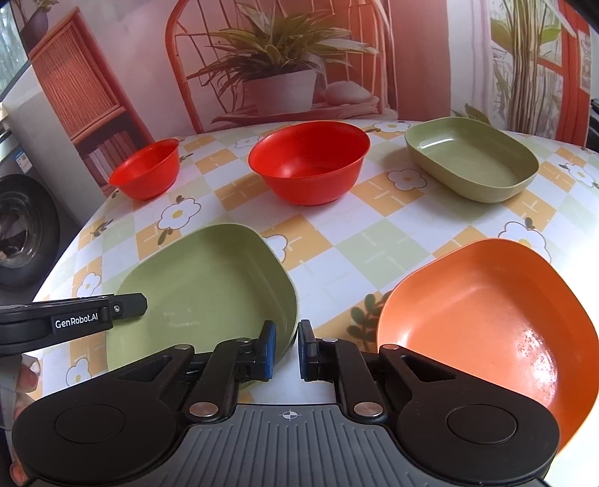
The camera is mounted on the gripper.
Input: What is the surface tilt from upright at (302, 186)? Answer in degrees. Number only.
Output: 21
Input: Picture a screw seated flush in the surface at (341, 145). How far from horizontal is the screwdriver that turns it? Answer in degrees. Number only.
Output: 26
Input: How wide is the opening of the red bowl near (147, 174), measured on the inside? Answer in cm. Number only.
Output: 10.8
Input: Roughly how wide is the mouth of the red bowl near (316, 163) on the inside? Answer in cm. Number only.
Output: 10.9
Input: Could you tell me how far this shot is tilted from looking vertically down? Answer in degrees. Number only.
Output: 45
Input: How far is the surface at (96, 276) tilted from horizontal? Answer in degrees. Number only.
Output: 0
